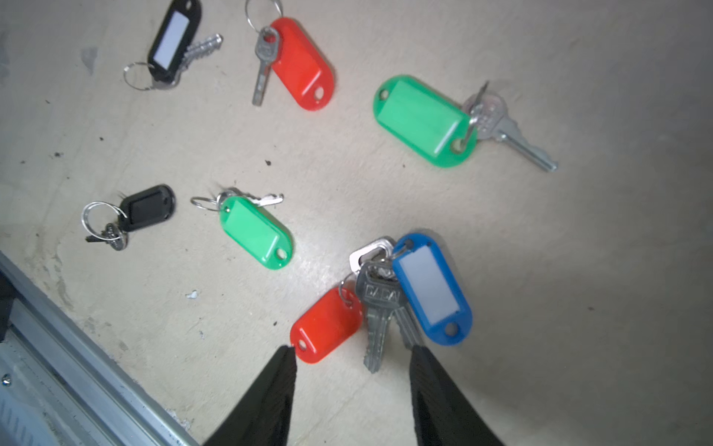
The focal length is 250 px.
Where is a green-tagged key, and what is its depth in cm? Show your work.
Location: (434, 127)
Edges: (374, 98), (474, 144)
Size in the image = √((474 - 374)² + (144 - 98)²) = 110 px
True size ≈ 4.8 cm
Distance from the camera = focal length × true size / size in the image = 250 × 4.8 / 110 = 10.9 cm
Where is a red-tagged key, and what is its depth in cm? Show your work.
Location: (300, 67)
Edges: (279, 78), (317, 50)
Size in the image = √((317 - 279)² + (78 - 50)²) = 47 px
True size ≈ 2.3 cm
Distance from the camera = focal length × true size / size in the image = 250 × 2.3 / 47 = 12.2 cm
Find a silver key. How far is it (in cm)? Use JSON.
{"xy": [268, 39], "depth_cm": 12.9}
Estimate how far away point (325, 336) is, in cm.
12.5
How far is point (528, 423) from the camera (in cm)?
10.6
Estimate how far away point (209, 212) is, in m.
0.15
